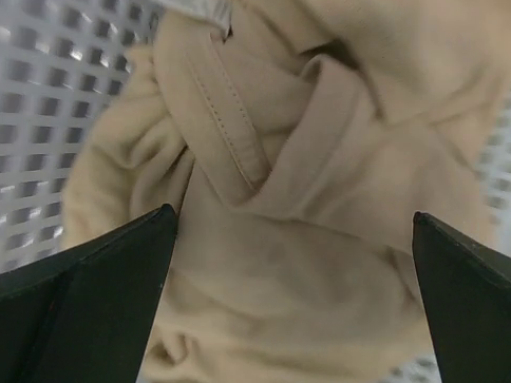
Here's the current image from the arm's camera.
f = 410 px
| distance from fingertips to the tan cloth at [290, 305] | 0.044 m |
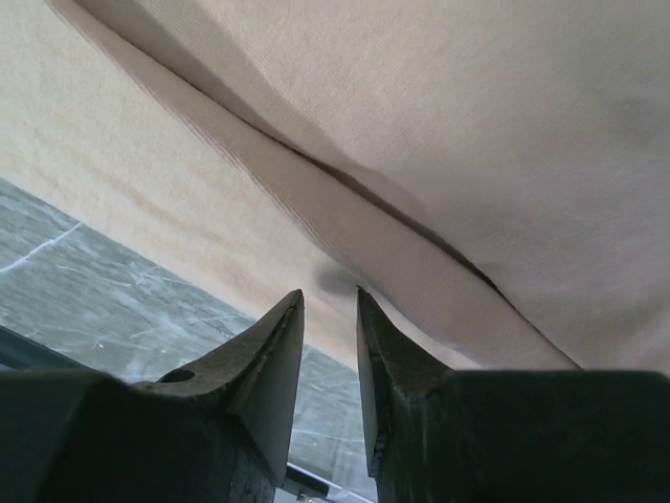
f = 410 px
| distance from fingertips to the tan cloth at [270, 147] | 0.061 m |
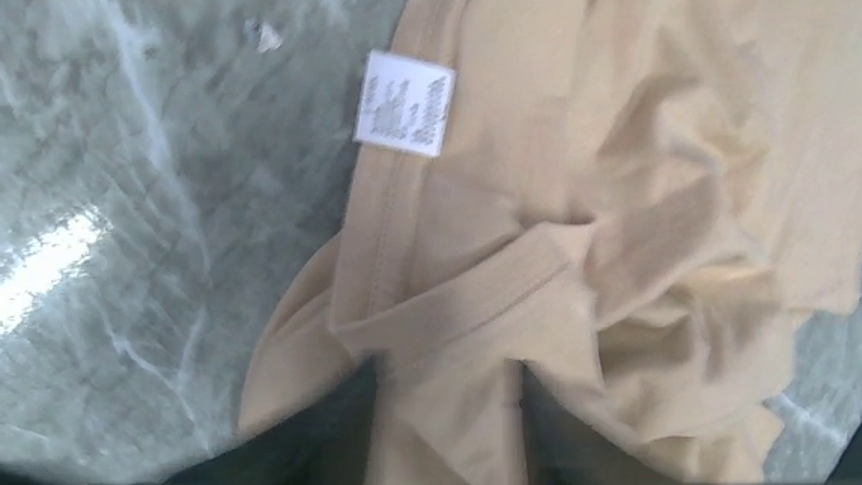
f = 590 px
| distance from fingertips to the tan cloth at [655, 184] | 0.164 m |
